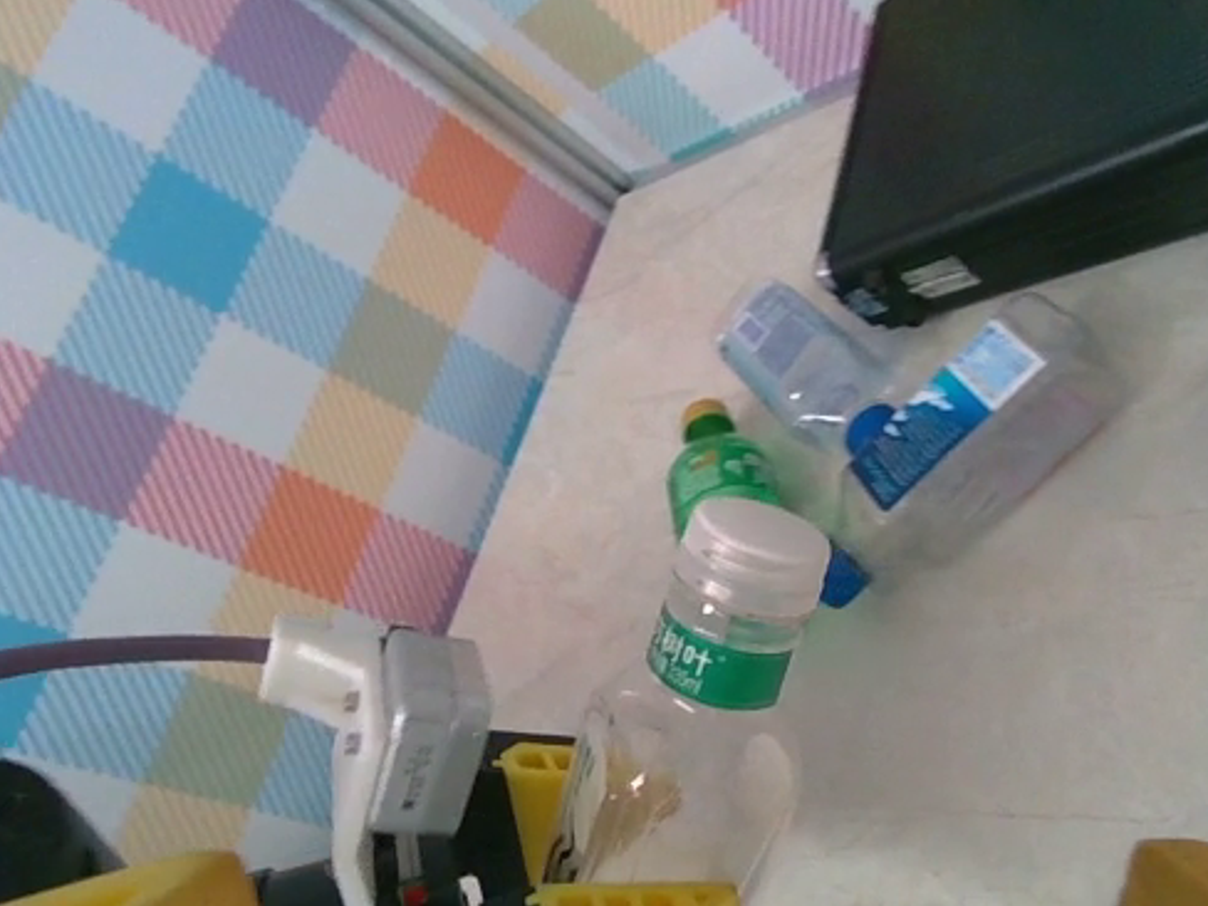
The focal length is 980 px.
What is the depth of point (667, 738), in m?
0.274
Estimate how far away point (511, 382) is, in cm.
90.2
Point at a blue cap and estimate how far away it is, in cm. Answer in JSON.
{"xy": [865, 429], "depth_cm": 46.7}
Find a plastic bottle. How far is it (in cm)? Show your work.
Position in the image: (798, 362)
Opposite edges: (765, 407), (834, 322)
Span in the image = √((834 − 765)² + (407 − 322)²) = 109 px
Actual span ≈ 5.6 cm
Distance = focal length × actual span ÷ span in the image = 980 × 5.6 ÷ 109 = 50.3 cm
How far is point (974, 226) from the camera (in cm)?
44.0
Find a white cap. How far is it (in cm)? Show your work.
Position in the image: (761, 560)
Opposite edges: (683, 538), (824, 578)
Span in the image = √((824 − 683)² + (578 − 538)²) = 147 px
Actual span ≈ 3.9 cm
Distance = focal length × actual span ÷ span in the image = 980 × 3.9 ÷ 147 = 26.0 cm
